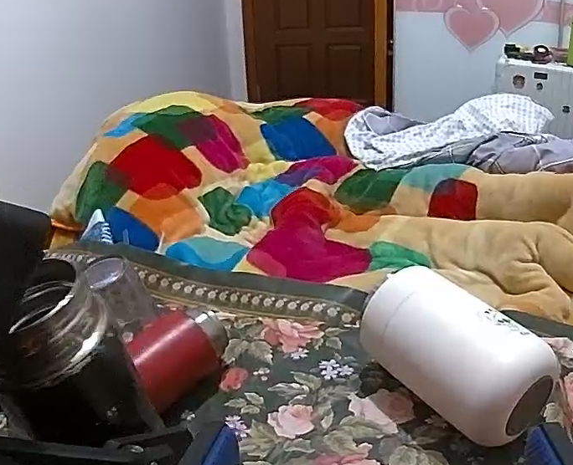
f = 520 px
Which is closest to the camera between the surface at (433,127) and the cup at (66,353)?
A: the cup at (66,353)
B: the surface at (433,127)
A
What's the range from the camera to the surface at (322,464)?
A: 51cm
B: 34cm
B
is the camera less than 40cm away from the surface at (83,213)
A: Yes
B: No
B
